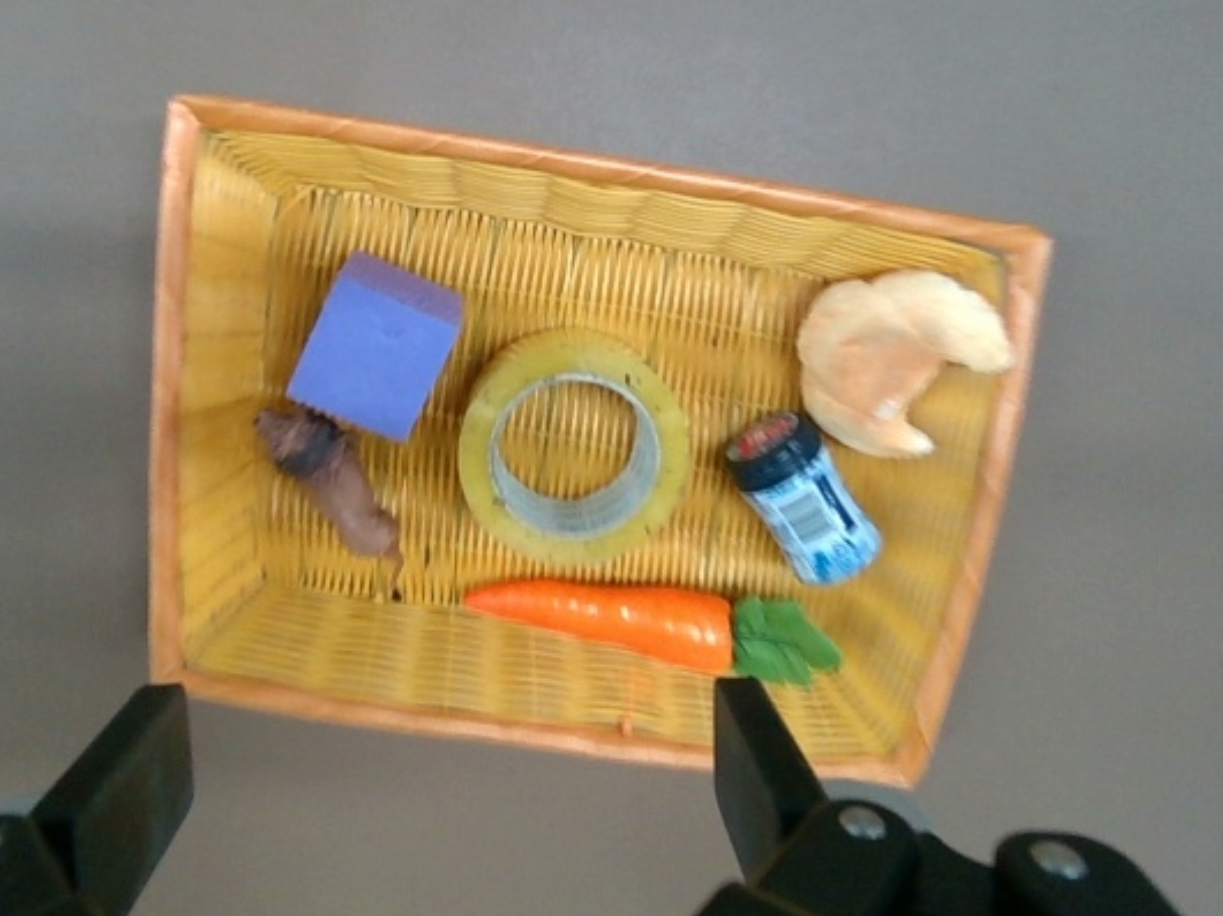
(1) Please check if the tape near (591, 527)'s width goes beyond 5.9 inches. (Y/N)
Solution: N
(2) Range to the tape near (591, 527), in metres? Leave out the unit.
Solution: 0.443
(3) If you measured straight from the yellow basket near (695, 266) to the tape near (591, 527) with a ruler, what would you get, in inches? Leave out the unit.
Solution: 5.6
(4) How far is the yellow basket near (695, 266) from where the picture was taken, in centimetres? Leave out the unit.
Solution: 45.5
